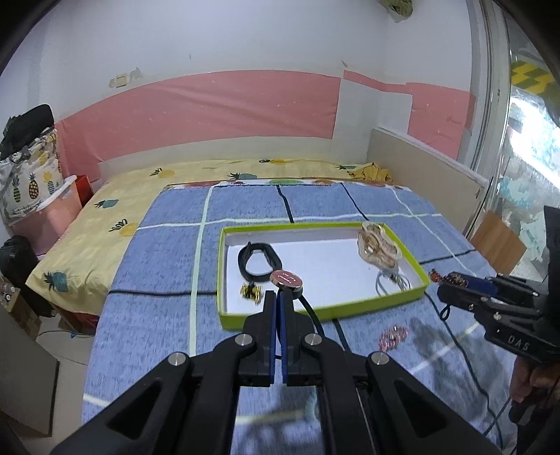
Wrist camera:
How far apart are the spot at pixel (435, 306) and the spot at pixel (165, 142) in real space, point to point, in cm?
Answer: 153.3 cm
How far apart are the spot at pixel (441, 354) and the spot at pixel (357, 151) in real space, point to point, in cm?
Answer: 150.5 cm
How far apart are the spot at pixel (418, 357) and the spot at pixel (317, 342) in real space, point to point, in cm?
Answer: 21.1 cm
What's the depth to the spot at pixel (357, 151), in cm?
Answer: Roughly 140.1 cm.
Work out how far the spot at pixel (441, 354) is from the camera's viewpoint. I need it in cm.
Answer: Somewhere near 18.2 cm.
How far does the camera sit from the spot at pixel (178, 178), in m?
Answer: The depth is 1.158 m.
